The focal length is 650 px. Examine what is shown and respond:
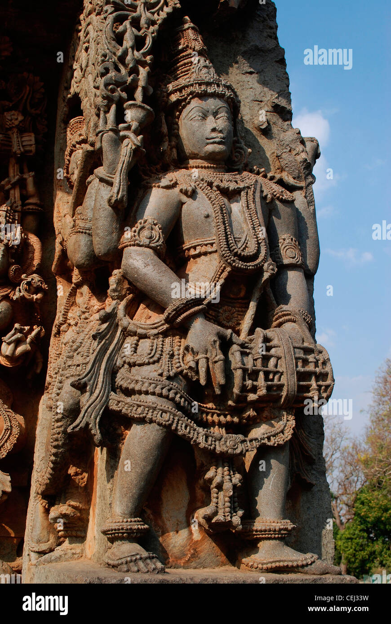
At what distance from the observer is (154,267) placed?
4.79 m

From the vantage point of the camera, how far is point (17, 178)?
6.61 metres

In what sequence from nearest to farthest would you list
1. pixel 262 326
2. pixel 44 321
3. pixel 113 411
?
pixel 113 411, pixel 262 326, pixel 44 321

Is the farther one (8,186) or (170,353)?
(8,186)

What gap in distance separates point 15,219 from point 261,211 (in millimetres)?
2596

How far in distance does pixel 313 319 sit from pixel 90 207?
2088 millimetres

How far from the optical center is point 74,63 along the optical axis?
20.0ft

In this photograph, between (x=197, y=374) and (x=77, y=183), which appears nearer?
(x=197, y=374)

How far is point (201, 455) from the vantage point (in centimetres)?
459

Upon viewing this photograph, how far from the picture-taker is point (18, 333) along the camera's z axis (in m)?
6.11

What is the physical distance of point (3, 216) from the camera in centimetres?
632

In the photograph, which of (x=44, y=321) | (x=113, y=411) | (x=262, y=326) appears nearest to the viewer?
(x=113, y=411)

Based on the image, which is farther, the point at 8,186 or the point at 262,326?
the point at 8,186

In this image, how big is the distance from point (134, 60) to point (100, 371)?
2.51 meters

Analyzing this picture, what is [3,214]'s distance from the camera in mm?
6336

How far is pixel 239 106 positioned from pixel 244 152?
42 cm

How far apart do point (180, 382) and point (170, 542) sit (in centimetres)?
112

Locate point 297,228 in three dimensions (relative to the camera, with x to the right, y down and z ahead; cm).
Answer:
(90, -74, 571)

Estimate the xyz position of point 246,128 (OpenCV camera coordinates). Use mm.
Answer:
(477, -1738, 6148)

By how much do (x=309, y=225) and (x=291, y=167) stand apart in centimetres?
61

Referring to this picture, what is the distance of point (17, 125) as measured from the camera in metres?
6.67

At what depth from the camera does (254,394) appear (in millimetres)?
4602

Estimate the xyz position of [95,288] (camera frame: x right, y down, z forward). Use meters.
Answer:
(-0.85, -0.20, 5.55)
